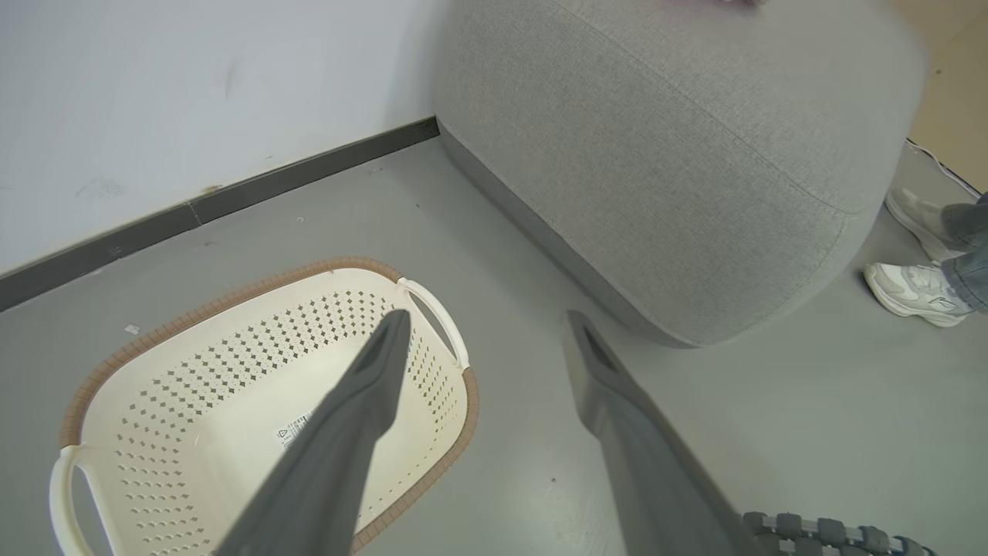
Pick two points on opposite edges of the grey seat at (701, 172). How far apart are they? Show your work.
Actual size ≈ 52.5 cm
Edges: (467, 172), (893, 172)
Size in pixels = 893 - 467 = 426 px
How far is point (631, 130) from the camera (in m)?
0.387
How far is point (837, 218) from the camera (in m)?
0.331
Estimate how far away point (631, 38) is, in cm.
37.3
